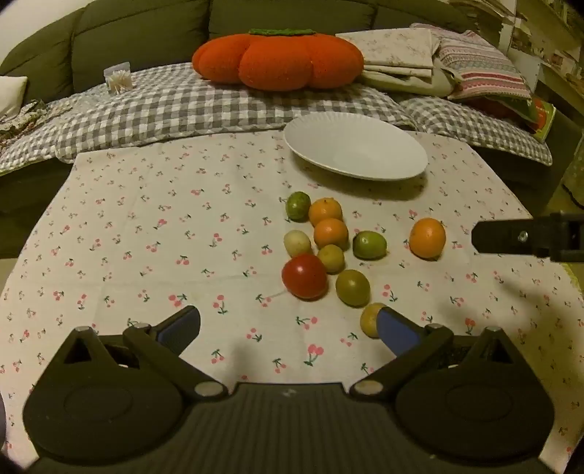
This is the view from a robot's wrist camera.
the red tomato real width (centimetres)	3.6
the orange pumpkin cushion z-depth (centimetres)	38.1
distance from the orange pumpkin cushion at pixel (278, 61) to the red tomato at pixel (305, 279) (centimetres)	37.4
